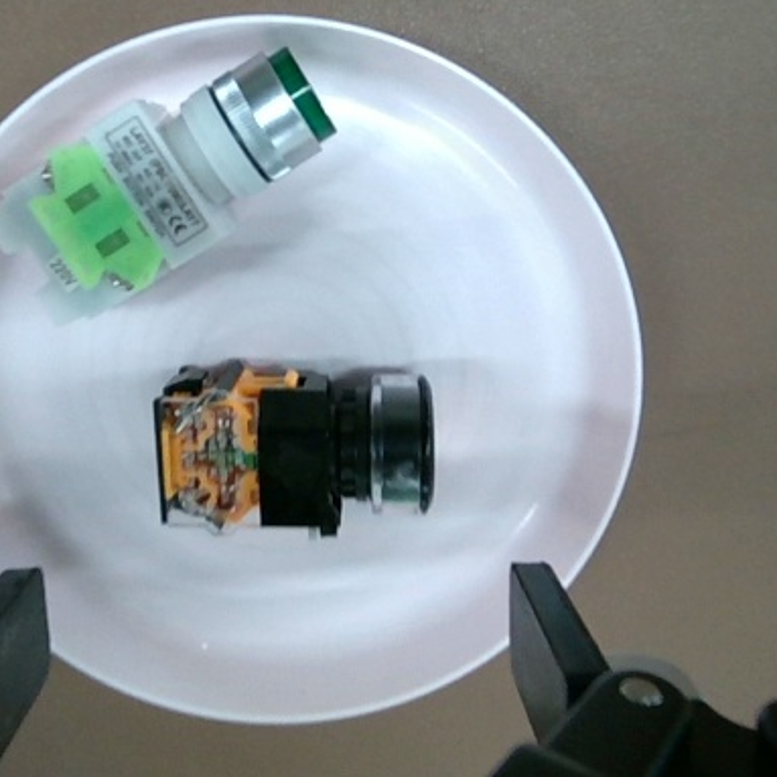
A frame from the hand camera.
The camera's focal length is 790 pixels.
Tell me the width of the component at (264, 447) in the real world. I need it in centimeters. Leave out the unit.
3.8
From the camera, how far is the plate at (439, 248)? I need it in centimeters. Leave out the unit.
20.6
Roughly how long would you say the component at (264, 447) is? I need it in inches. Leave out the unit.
2.6
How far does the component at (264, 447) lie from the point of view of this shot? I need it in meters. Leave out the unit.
0.187
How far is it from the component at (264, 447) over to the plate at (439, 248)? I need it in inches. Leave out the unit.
2.7
